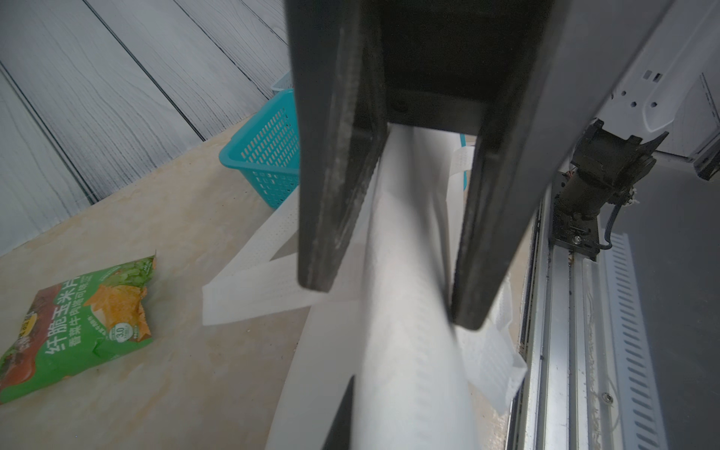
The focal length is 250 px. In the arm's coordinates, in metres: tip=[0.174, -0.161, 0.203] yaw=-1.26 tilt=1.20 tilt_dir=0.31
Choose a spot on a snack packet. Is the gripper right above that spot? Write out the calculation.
Snack packet: at (78, 323)
Going straight down, the gripper lands at: (367, 442)
Offset right in the image ≈ -0.305 m
Offset up in the image ≈ 0.090 m
Image right, in the arm's axes = (cos(yaw), sin(yaw)) = (cos(-1.26), sin(-1.26)) = (0.306, -0.952)
Image up, in the arm's axes = (-sin(yaw), cos(yaw)) = (0.952, 0.306)
Move = offset right · image right + offset up · image up = -0.305 · (0.306, -0.952) + 0.090 · (0.952, 0.306) = (-0.008, 0.318) m
New position = tip + move = (0.174, -0.161) + (-0.008, 0.318) = (0.166, 0.157) m
Length of the move = √((-0.008)² + 0.318²) = 0.318 m
Lined up (within 0.02 m)? 0.318 ≥ 0.02, so no
